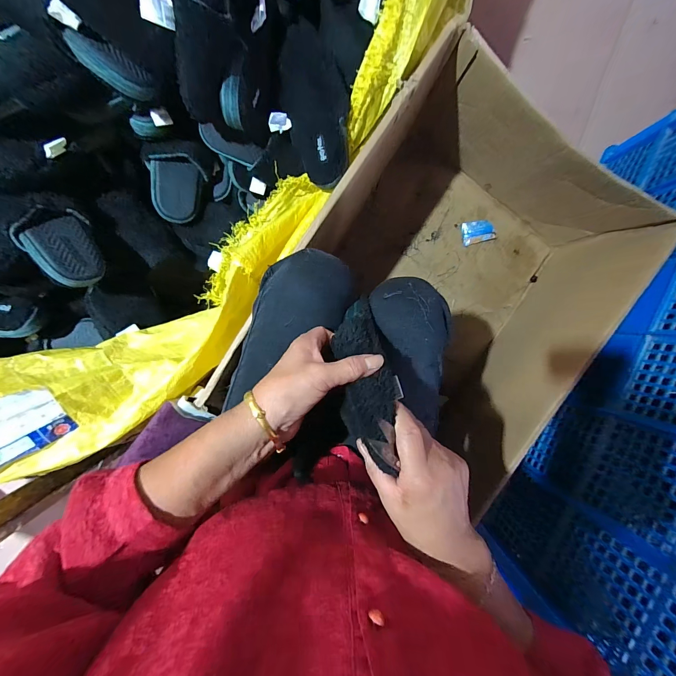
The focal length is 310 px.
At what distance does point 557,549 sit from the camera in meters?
0.490

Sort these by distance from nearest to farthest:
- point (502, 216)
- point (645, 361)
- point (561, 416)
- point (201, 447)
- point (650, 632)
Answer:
point (201, 447)
point (650, 632)
point (645, 361)
point (561, 416)
point (502, 216)

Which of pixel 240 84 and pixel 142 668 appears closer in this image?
pixel 142 668

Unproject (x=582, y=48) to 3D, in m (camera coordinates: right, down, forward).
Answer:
(0.634, -0.749, 0.801)

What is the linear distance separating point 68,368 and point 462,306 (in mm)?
783

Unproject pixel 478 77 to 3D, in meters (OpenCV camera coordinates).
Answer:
(0.218, -0.404, 0.479)

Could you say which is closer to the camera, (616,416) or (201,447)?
(201,447)

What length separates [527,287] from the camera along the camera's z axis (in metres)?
0.781

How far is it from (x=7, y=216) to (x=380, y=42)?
22.26 inches

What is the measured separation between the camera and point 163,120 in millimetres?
482

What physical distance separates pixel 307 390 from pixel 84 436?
0.403 metres

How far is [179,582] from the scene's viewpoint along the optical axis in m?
0.194

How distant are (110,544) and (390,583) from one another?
19.1cm

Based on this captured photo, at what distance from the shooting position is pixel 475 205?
29.19 inches

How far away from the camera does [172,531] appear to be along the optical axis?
0.228m

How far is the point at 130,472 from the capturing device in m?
0.239

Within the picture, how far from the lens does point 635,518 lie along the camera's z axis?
0.412 meters

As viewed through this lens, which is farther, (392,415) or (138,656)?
(392,415)

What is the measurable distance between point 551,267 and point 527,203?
6.72 inches

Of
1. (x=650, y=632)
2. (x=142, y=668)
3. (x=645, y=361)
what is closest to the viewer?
(x=142, y=668)

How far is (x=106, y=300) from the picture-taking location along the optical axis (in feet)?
1.748

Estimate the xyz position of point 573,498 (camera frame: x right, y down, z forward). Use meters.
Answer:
(0.381, 0.260, 0.499)

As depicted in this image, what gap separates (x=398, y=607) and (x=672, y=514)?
41.4 cm
